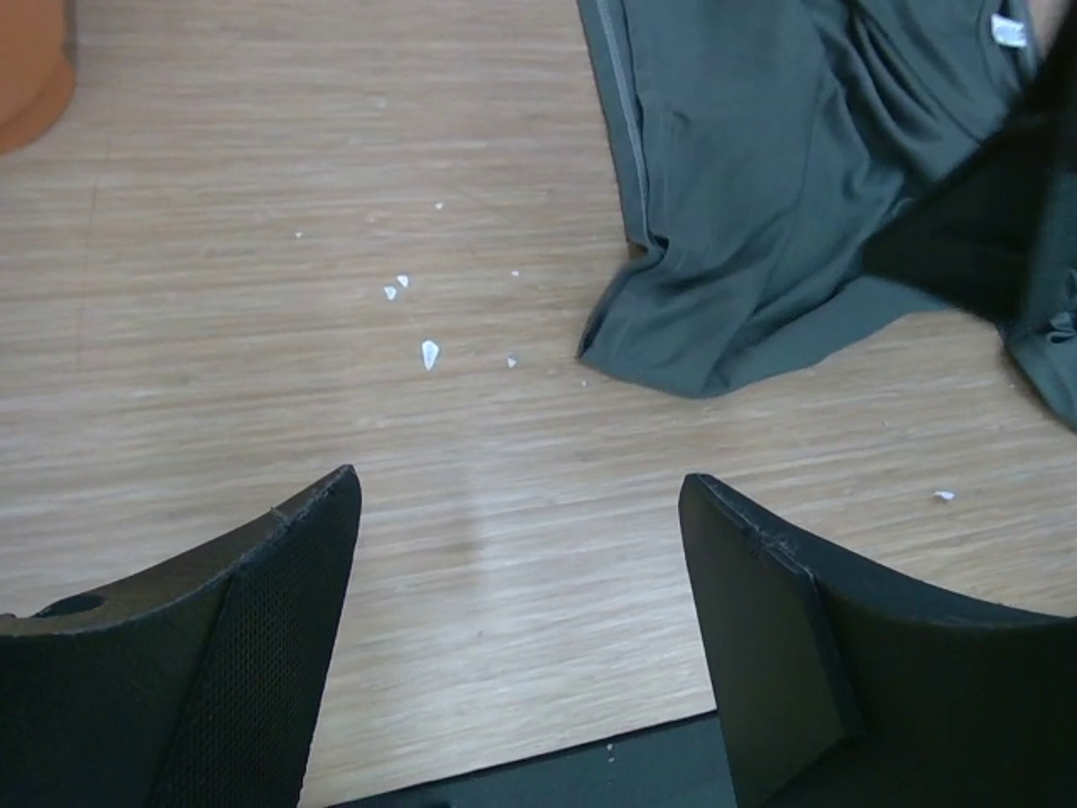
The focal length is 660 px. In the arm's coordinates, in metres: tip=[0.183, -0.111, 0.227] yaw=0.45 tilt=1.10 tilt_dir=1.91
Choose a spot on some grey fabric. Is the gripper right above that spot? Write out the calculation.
Grey fabric: at (779, 125)
Spot straight below the gripper: (442, 524)
Gap right in the image ≈ 0.219 m
Gap up in the image ≈ 0.270 m
Image right, in the arm's axes = (cos(yaw), sin(yaw)) = (cos(0.45), sin(0.45)) = (0.900, 0.435)
Image up, in the arm's axes = (-sin(yaw), cos(yaw)) = (-0.435, 0.900)
Move = gap right × image right + gap up × image up = 0.219 × (0.900, 0.435) + 0.270 × (-0.435, 0.900) = (0.080, 0.338) m
Goal = tip + move = (0.183, -0.111) + (0.080, 0.338) = (0.263, 0.227) m
Distance to move = √(0.080² + 0.338²) = 0.347 m
Lined up (within 0.02 m)? 0.347 ≥ 0.02, so no
